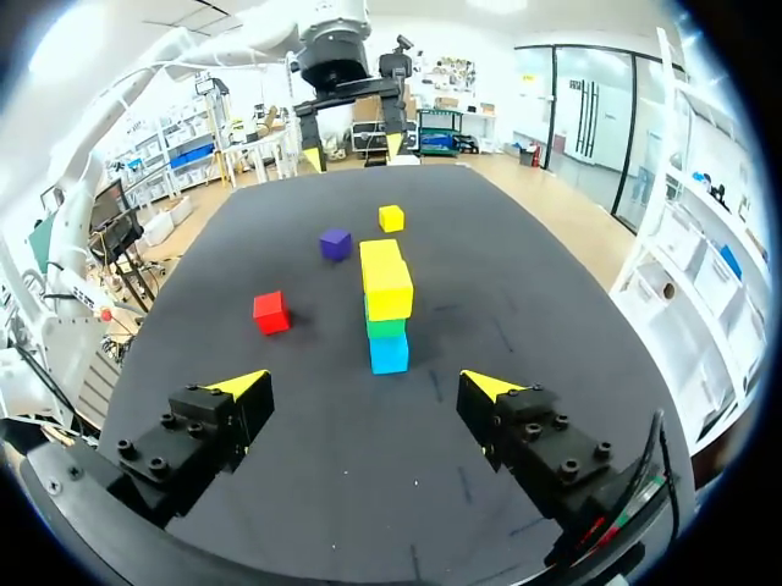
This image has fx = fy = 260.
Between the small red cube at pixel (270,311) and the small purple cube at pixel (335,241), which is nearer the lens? small red cube
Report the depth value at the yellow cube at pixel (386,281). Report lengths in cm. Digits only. 17.1
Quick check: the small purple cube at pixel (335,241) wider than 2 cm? Yes.
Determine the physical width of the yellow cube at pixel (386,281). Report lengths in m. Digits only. 0.030
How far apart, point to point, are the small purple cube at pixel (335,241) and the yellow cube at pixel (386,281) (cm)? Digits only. 17.4
